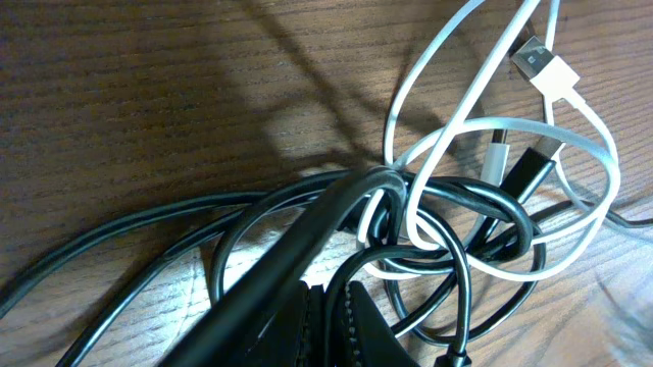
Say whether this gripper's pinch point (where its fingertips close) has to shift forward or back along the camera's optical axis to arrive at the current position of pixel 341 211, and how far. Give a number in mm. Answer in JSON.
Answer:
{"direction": "back", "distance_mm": 25}

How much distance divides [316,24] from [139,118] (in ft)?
0.189

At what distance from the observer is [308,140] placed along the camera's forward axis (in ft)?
0.357

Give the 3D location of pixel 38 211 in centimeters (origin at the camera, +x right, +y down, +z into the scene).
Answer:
(-7.4, 0.7, 8.3)

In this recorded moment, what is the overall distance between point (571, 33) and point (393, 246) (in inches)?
5.15

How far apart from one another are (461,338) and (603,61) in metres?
0.151

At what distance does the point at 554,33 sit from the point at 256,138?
0.136 meters

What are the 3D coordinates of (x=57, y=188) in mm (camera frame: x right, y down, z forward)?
(-69, 1, 84)

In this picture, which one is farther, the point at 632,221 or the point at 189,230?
the point at 632,221

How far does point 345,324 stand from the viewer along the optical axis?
0.073 m

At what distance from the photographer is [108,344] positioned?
3.88 inches

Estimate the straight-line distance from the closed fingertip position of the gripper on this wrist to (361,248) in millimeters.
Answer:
21

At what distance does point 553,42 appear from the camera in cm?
14.4

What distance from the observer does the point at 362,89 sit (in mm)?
112

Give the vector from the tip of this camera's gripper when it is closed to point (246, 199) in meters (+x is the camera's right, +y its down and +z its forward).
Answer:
(-0.025, -0.029, 0.007)

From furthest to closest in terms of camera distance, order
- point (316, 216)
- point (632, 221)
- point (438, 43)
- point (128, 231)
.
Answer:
point (632, 221) → point (438, 43) → point (128, 231) → point (316, 216)

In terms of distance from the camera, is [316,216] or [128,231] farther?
[128,231]

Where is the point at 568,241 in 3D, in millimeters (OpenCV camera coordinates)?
(136, 33, 187)

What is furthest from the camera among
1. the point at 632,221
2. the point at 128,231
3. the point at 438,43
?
the point at 632,221

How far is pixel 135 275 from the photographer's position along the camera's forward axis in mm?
97

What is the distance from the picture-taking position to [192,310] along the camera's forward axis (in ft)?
0.350

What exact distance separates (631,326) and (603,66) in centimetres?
21.8

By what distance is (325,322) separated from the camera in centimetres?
7.7

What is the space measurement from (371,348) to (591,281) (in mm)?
225

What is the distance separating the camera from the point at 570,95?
14.6 centimetres

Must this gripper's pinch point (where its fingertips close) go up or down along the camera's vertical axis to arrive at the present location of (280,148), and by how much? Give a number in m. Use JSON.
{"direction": "up", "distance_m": 0.045}

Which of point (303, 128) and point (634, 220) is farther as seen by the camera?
point (634, 220)
